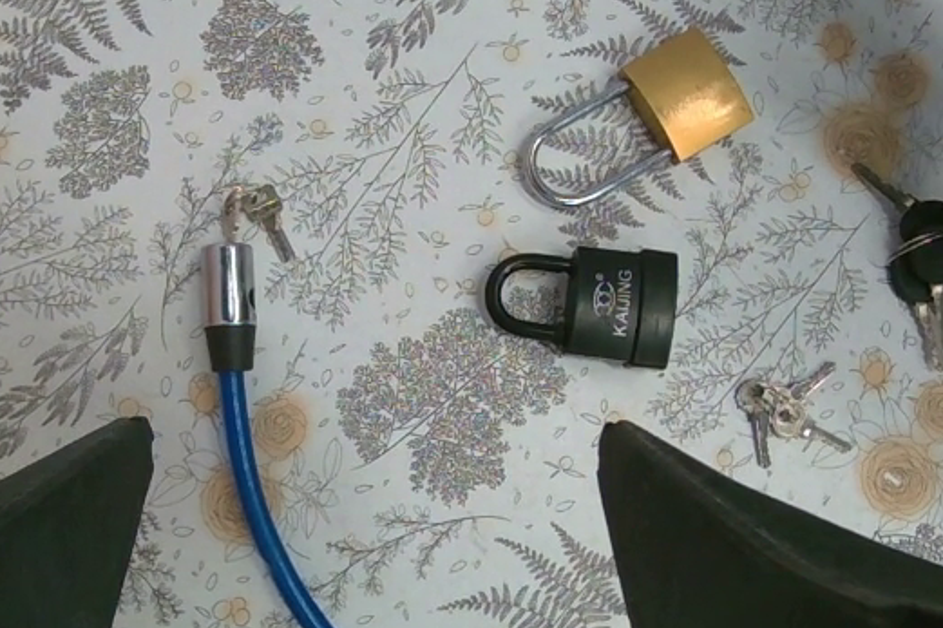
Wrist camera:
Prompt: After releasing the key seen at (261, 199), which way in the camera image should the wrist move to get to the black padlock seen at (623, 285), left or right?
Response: right

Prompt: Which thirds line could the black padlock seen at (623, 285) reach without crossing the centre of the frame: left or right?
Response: right

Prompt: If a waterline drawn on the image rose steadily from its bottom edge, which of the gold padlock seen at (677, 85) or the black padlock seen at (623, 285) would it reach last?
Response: the gold padlock

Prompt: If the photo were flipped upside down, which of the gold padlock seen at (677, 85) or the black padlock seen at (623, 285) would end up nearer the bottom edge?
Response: the gold padlock

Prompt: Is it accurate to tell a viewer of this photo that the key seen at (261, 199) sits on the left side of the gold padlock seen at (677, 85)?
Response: yes

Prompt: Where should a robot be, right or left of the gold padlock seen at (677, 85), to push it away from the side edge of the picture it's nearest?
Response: right

